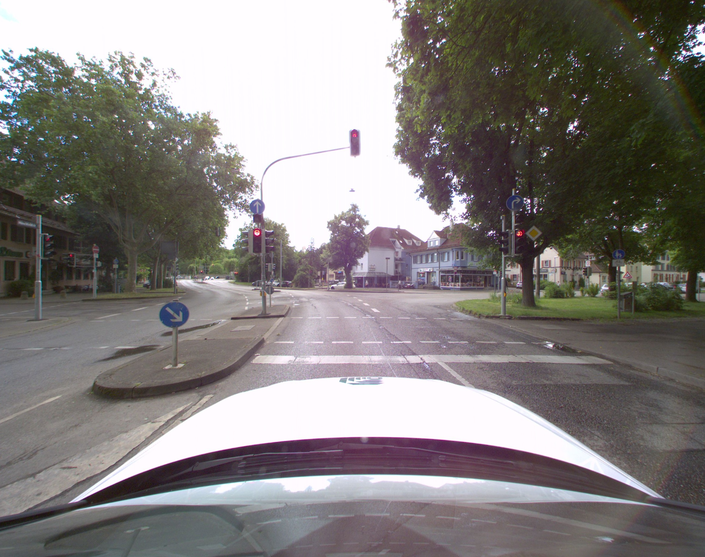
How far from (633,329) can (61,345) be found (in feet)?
53.3

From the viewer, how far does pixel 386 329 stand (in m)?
7.84

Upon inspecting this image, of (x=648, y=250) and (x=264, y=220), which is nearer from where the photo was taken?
(x=264, y=220)

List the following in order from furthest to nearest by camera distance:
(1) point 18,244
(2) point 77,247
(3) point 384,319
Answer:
(2) point 77,247 > (1) point 18,244 > (3) point 384,319

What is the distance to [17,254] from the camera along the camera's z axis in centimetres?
2172

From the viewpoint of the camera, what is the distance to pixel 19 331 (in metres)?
8.15

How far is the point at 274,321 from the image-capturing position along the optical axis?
946 cm

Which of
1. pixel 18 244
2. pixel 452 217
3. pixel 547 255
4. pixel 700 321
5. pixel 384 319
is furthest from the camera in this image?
pixel 547 255

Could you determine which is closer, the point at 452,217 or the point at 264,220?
the point at 264,220

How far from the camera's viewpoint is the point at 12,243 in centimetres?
2148

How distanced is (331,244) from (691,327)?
30949 mm

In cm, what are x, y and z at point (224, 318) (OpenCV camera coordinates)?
(-537, 167, 1068)

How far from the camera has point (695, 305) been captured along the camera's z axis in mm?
16218

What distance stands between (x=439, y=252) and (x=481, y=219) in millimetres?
31195

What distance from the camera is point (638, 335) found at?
7.45 metres

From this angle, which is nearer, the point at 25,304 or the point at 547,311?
the point at 547,311

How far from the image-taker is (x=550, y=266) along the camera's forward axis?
168 feet

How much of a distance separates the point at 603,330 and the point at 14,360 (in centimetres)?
1474

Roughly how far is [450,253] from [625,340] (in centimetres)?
3994

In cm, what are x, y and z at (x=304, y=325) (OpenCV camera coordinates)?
(-171, 154, 854)

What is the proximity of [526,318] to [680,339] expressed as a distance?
392 cm

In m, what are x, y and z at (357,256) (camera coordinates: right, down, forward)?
(0.05, -2.99, 38.87)

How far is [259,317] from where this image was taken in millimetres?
10283
